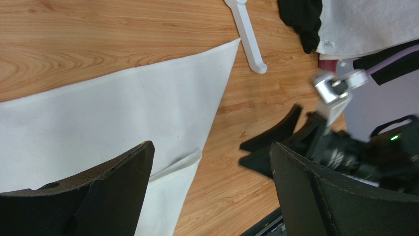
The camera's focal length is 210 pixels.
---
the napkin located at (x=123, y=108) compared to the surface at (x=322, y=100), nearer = surface at (x=322, y=100)
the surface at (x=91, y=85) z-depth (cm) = 31.1
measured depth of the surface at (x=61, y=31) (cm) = 29.4
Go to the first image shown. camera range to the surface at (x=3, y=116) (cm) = 25.4
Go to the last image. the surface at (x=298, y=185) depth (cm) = 10.0
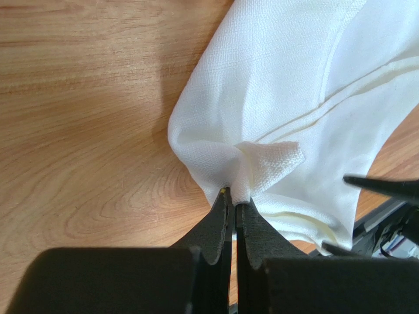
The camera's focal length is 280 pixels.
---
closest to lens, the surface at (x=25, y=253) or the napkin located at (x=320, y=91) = surface at (x=25, y=253)
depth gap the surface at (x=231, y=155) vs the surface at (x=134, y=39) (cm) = 2.8
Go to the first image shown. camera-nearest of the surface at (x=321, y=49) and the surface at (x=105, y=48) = surface at (x=105, y=48)
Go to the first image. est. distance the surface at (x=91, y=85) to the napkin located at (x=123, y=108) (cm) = 5.4
